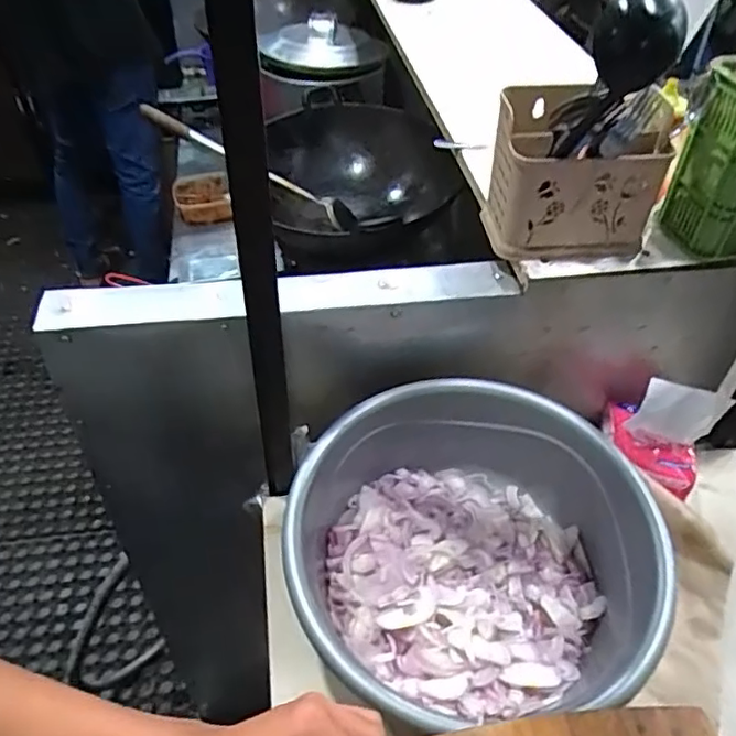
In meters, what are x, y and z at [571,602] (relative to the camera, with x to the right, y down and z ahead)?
(0.201, 0.231, 0.653)

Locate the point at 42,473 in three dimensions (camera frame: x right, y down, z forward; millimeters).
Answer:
(-887, 287, 1803)

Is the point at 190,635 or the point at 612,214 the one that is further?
the point at 190,635

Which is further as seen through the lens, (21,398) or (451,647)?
(21,398)

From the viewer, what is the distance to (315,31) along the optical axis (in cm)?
159.4

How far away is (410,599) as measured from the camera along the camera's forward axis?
625 mm

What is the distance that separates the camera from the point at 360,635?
619 mm

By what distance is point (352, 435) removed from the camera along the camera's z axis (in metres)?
0.680

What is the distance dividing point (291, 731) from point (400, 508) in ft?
1.100

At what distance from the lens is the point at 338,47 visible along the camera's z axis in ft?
5.128

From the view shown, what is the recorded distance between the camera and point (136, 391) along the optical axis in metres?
0.683

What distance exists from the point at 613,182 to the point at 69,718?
1.995ft

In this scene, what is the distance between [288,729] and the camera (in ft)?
1.294

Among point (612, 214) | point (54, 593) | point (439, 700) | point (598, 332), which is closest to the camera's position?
point (439, 700)

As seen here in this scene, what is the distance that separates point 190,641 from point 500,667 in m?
0.717

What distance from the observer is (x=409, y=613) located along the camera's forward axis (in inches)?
24.32

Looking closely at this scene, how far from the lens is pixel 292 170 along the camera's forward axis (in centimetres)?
153.4

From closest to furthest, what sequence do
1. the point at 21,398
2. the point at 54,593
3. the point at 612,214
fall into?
the point at 612,214
the point at 54,593
the point at 21,398

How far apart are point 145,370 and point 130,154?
149.3cm

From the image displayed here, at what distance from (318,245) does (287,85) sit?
0.440m

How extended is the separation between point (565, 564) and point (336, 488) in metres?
0.249

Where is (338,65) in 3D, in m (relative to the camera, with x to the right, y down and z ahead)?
(-0.070, -0.722, 1.579)

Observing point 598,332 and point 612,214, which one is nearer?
point 612,214
